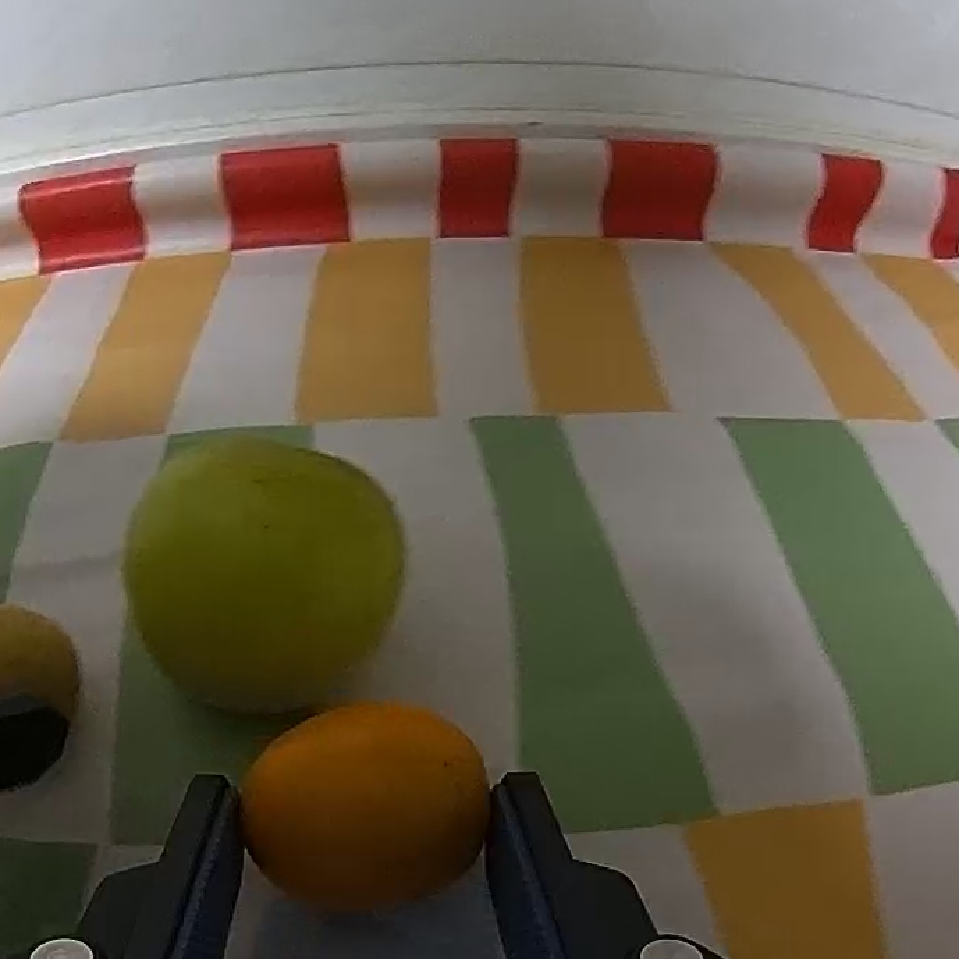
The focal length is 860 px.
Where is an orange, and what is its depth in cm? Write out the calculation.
Location: (369, 805)
Endpoints: (357, 705), (371, 909)
Size in the image = √((371 − 357)² + (909 − 705)²) = 204 px
Physical size ≈ 2.9 cm
Depth = focal length × physical size ÷ size in the image = 860 × 2.9 ÷ 204 = 12.2 cm
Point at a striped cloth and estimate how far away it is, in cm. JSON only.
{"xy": [865, 629], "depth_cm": 16.4}
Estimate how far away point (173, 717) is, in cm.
16.1
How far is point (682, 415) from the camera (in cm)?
21.8
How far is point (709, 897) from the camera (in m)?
0.13
